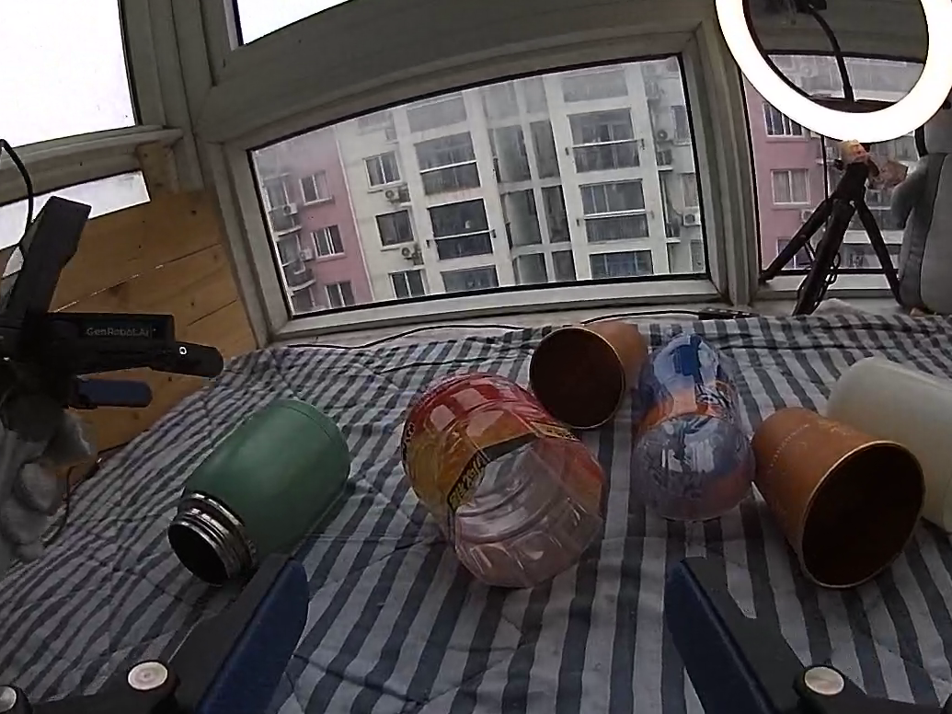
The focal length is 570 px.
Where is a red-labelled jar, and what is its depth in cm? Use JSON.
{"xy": [503, 489], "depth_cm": 24.5}
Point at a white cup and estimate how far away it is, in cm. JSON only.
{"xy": [922, 448], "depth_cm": 20.9}
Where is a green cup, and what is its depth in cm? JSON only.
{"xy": [261, 485], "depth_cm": 30.8}
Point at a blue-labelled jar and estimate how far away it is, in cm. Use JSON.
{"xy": [693, 438], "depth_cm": 26.7}
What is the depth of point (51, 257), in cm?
22.5
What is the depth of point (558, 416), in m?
0.410
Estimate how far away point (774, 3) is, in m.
0.415
